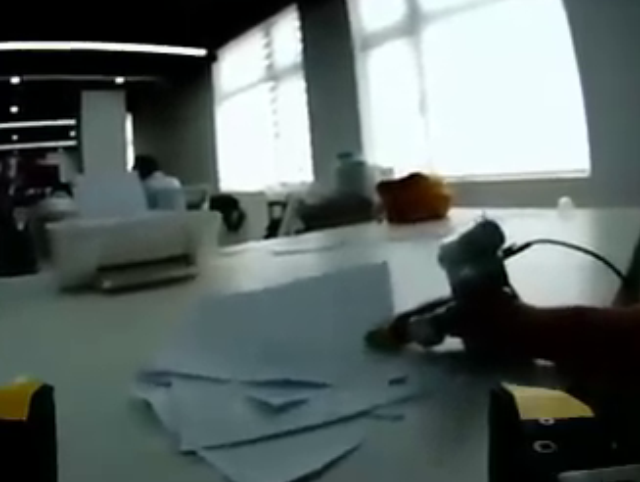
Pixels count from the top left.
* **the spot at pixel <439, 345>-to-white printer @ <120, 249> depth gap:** 0.4 meters
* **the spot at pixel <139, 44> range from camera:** 3.8 meters
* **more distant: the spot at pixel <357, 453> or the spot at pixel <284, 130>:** the spot at pixel <284, 130>
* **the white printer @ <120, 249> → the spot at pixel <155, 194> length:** 2.2 meters
